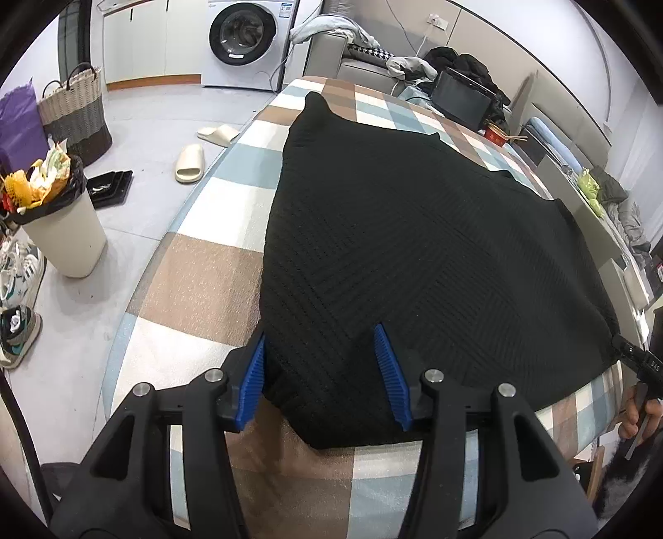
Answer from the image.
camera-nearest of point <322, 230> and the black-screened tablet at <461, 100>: point <322, 230>
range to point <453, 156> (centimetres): 30.9
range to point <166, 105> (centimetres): 136.7
